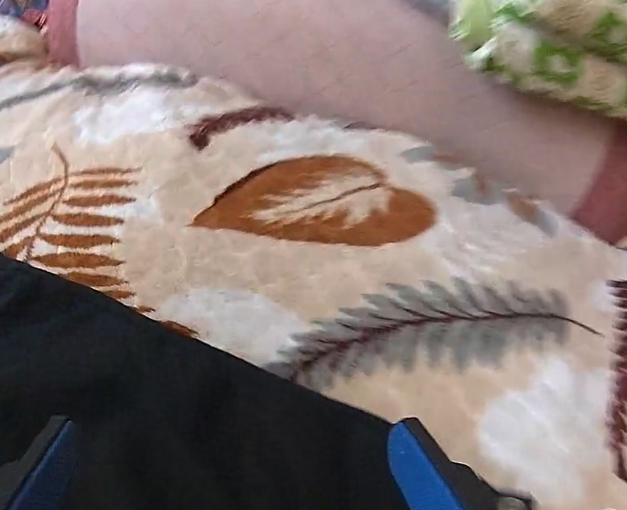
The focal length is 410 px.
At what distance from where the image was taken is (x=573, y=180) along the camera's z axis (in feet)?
1.215

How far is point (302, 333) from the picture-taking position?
0.204m

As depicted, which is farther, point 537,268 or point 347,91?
point 347,91

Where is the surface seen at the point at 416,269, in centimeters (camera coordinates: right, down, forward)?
(6.6, 0.8, 25.4)

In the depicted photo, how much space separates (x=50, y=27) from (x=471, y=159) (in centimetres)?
55.5

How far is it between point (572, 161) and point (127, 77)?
0.470 metres

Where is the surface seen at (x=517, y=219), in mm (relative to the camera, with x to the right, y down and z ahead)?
(186, -36, 339)

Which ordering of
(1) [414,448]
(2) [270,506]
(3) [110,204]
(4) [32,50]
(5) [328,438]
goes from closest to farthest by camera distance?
1. (1) [414,448]
2. (2) [270,506]
3. (5) [328,438]
4. (3) [110,204]
5. (4) [32,50]

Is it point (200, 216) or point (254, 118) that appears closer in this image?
point (200, 216)

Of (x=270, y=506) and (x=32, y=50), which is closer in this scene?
(x=270, y=506)

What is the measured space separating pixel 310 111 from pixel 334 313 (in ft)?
0.872

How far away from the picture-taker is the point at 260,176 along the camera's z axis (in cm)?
28.7

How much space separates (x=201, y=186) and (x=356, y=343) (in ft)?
0.473

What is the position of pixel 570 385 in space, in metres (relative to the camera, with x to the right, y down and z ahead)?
(0.168, 0.074, 0.215)

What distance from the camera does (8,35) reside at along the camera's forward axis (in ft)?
1.301

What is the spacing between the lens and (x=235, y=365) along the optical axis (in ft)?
0.579

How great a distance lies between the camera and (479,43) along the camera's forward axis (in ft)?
0.954

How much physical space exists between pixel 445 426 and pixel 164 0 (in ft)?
1.537

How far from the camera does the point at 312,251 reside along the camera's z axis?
0.804 ft

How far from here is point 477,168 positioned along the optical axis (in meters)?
0.392

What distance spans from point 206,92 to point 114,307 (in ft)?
0.874

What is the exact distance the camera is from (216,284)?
0.213 meters

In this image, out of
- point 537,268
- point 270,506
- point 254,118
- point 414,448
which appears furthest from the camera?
point 254,118
